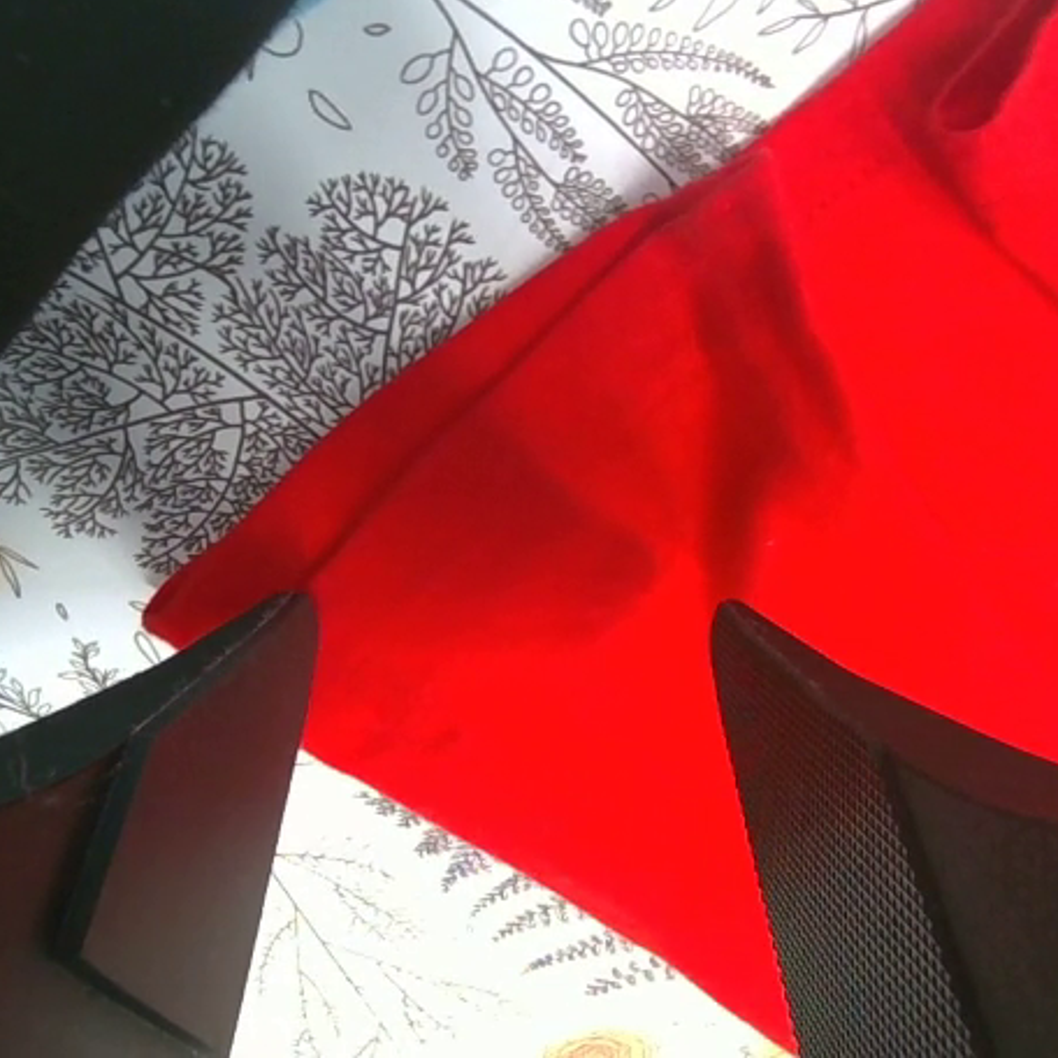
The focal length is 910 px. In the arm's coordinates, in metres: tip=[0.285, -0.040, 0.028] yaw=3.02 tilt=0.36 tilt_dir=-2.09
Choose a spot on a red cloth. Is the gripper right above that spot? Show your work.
Red cloth: pixel (910, 386)
Spot straight below the gripper: (494, 572)
Gap right in the image ≈ 0.069 m
Gap up in the image ≈ 0.033 m
Image right, in the arm's axes = (cos(yaw), sin(yaw)) = (cos(3.02), sin(3.02)) = (-0.993, 0.121)
Image up, in the arm's axes = (-sin(yaw), cos(yaw)) = (-0.121, -0.993)
Move = gap right × image right + gap up × image up = 0.069 × (-0.993, 0.121) + 0.033 × (-0.121, -0.993) = (-0.073, -0.024) m
Goal = tip + move = (0.285, -0.040) + (-0.073, -0.024) = (0.212, -0.064) m
Length of the move = √((-0.073)² + (-0.024)²) = 0.077 m
Lined up (within 0.02 m)? 0.077 ≥ 0.02, so no
